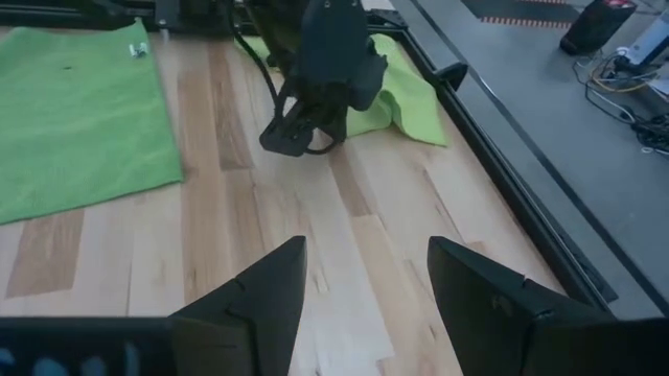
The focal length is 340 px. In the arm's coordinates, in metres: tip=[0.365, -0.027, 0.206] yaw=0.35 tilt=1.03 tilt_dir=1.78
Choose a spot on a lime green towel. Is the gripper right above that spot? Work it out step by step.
Lime green towel: at (89, 151)
Spot straight below the gripper: (289, 371)
Error right in the image ≈ -0.236 m
Error up in the image ≈ 0.204 m
Image right, in the arm's axes = (cos(yaw), sin(yaw)) = (cos(0.35), sin(0.35)) = (0.939, 0.343)
Image up, in the arm's axes = (-sin(yaw), cos(yaw)) = (-0.343, 0.939)
Move = error right × image right + error up × image up = -0.236 × (0.939, 0.343) + 0.204 × (-0.343, 0.939) = (-0.292, 0.111) m
Goal = tip + move = (0.365, -0.027) + (-0.292, 0.111) = (0.073, 0.084) m
Length of the move = √((-0.292)² + 0.111²) = 0.312 m
Lined up (within 0.02 m)? 0.312 ≥ 0.02, so no
